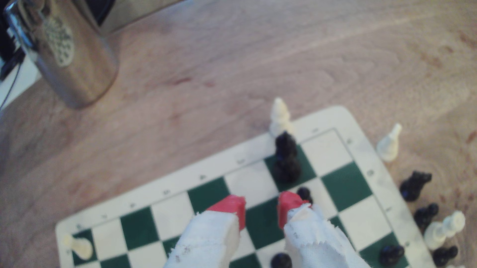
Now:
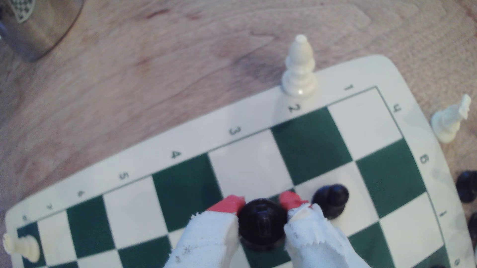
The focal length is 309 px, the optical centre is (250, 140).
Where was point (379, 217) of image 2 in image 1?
[337, 211]
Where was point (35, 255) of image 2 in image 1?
[88, 253]
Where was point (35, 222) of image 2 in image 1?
[89, 229]
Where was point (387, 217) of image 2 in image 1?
[343, 211]
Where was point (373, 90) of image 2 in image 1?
[332, 131]
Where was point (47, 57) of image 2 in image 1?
[92, 107]
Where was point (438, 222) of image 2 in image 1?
[385, 215]
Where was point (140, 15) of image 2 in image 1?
[169, 81]
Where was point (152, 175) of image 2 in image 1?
[187, 191]
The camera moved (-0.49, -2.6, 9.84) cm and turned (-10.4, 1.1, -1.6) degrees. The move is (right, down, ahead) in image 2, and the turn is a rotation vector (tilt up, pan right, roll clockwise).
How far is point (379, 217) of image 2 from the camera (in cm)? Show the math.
Match in image 1: (337, 211)
Lens distortion: too large to triangulate
Estimated depth ≈ 15.2 cm
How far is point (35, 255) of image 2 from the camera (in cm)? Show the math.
Match in image 1: (88, 253)
Lens distortion: too large to triangulate
Estimated depth ≈ 15.4 cm
